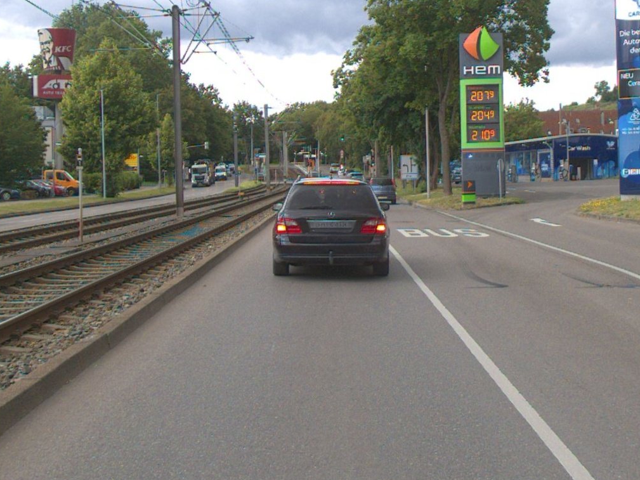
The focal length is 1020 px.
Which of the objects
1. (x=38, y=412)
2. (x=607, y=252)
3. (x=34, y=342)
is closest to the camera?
(x=38, y=412)

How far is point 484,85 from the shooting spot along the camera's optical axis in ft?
158

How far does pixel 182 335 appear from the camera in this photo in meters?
10.2

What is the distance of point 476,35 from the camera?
48035 mm

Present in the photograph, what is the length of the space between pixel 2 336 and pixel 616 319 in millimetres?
6367

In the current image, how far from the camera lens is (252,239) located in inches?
980

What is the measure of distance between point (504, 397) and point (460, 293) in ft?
21.7

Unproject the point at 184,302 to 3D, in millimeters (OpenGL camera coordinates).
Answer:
(-1682, -729, -12846)

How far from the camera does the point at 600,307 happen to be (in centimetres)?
1215

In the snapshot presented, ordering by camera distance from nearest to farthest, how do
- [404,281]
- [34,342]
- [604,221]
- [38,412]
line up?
[38,412]
[34,342]
[404,281]
[604,221]

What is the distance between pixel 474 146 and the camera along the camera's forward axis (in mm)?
48351

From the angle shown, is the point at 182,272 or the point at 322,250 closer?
the point at 322,250

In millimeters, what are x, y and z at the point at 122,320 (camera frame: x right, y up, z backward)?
(-1937, -749, -10181)

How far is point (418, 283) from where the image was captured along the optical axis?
15.1m

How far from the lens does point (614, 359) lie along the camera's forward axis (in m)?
8.75

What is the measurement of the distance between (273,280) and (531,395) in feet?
27.5

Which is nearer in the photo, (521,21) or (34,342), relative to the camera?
(34,342)

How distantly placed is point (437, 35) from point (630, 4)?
14949 millimetres

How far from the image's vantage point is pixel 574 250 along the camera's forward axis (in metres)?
21.0

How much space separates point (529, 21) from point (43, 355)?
45.7 metres

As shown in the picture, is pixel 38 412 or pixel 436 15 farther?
pixel 436 15

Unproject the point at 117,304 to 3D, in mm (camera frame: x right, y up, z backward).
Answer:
(-2284, -683, -11700)

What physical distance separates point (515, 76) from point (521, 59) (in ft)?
3.05
